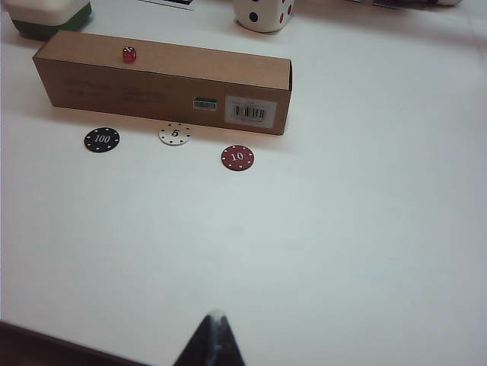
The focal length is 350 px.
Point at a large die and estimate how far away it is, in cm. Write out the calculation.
Pixel: (261, 15)
Edge pixels: (236, 16), (290, 16)
Apparent span = 290 - 236 = 54 px
Actual span ≈ 9.3 cm
Depth = focal length * actual span / apparent span = 350 * 9.3 / 54 = 60.3 cm
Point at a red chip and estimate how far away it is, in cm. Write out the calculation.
Pixel: (237, 156)
Edge pixels: (221, 157), (253, 157)
Apparent span = 253 - 221 = 32 px
Actual span ≈ 3.8 cm
Depth = focal length * actual span / apparent span = 350 * 3.8 / 32 = 41.6 cm
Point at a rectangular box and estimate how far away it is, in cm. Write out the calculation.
Pixel: (185, 84)
Edge pixels: (35, 65), (289, 97)
Apparent span = sqrt((289 - 35)^2 + (97 - 65)^2) = 256 px
Actual span ≈ 28.9 cm
Depth = focal length * actual span / apparent span = 350 * 28.9 / 256 = 39.5 cm
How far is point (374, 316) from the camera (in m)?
0.30
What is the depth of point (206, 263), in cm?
32.1
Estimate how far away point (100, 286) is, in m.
0.30
